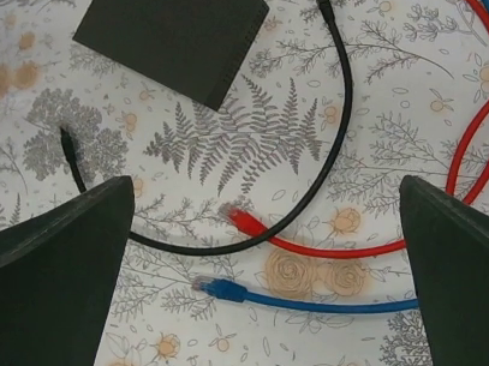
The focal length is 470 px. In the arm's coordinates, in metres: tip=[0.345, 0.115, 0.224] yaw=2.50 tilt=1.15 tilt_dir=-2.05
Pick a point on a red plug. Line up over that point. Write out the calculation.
Red plug: pixel (249, 226)
Going straight down, the gripper lands at: (363, 221)
Gap right in the picture ≈ -0.085 m
Gap up in the picture ≈ -0.003 m
Picture right, in the arm's axes = (cos(yaw), sin(yaw)) = (cos(2.50), sin(2.50)) = (-0.801, 0.598)
Picture up, in the arm's axes = (-sin(yaw), cos(yaw)) = (-0.598, -0.801)
Move = gap right × picture right + gap up × picture up = -0.085 × (-0.801, 0.598) + (-0.003) × (-0.598, -0.801) = (0.070, -0.048) m
Target = tip + move = (0.345, 0.115) + (0.070, -0.048) = (0.415, 0.067) m
Distance to move = √(0.070² + (-0.048)²) = 0.085 m
Lined up already (within 0.02 m)? 0.085 ≥ 0.02, so no
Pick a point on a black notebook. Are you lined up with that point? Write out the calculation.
Black notebook: pixel (179, 25)
Going straight down, the gripper lands at: (363, 221)
Gap right in the picture ≈ -0.143 m
Gap up in the picture ≈ 0.163 m
Picture right, in the arm's axes = (cos(yaw), sin(yaw)) = (cos(2.50), sin(2.50)) = (-0.801, 0.598)
Picture up, in the arm's axes = (-sin(yaw), cos(yaw)) = (-0.598, -0.801)
Move = gap right × picture right + gap up × picture up = -0.143 × (-0.801, 0.598) + 0.163 × (-0.598, -0.801) = (0.017, -0.216) m
Target = tip + move = (0.345, 0.115) + (0.017, -0.216) = (0.362, -0.101) m
Distance to move = √(0.017² + (-0.216)²) = 0.217 m
Lined up (within 0.02 m)? 0.217 ≥ 0.02, so no
